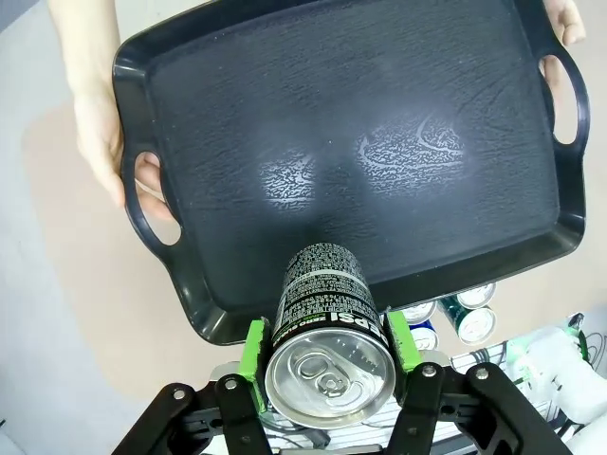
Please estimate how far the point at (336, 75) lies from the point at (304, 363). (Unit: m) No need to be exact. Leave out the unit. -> 0.23
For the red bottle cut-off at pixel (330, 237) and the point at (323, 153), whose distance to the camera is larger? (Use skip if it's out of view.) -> skip
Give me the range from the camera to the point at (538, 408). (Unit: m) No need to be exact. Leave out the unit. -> 0.74
